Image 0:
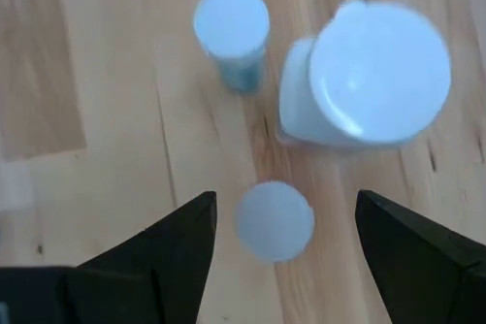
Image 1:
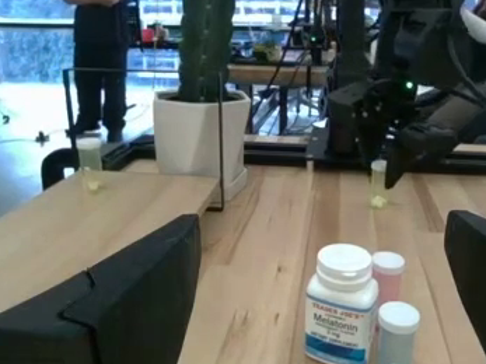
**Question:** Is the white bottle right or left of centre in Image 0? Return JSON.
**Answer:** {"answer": "right"}

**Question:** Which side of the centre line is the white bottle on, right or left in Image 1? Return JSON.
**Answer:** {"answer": "right"}

